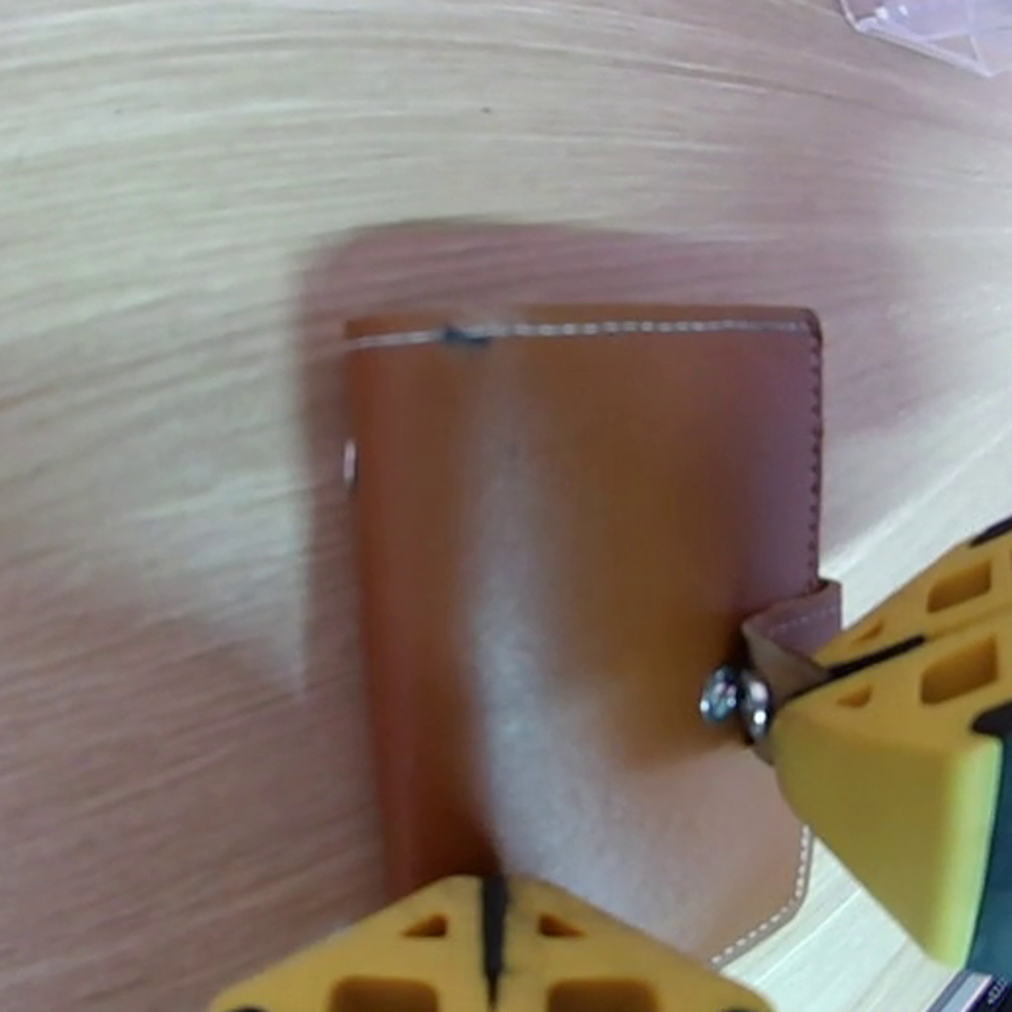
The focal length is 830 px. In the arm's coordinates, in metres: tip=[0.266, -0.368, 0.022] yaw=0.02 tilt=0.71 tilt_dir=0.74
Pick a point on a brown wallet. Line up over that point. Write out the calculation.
Brown wallet: at (588, 482)
Going straight down, the gripper lands at: (432, 863)
Gap right in the image ≈ 0.011 m
Gap up in the image ≈ 0.051 m
Image right, in the arm's axes = (cos(yaw), sin(yaw)) = (cos(0.02), sin(0.02)) = (1.000, 0.020)
Image up, in the arm's axes = (-sin(yaw), cos(yaw)) = (-0.020, 1.000)
Move = gap right × image right + gap up × image up = 0.011 × (1.000, 0.020) + 0.051 × (-0.020, 1.000) = (0.010, 0.051) m
Goal = tip + move = (0.266, -0.368) + (0.010, 0.051) = (0.276, -0.317) m
Length of the move = √(0.010² + 0.051²) = 0.052 m
Lined up to begin with (within 0.02 m)? 0.052 ≥ 0.02, so no
